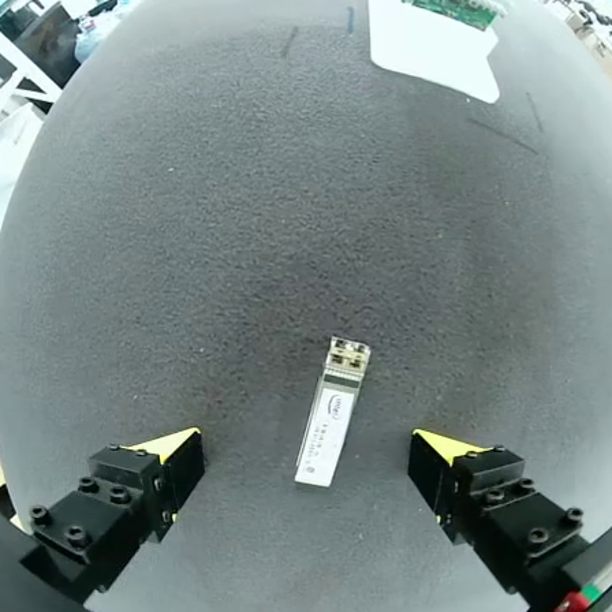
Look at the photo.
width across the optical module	0.014 m.
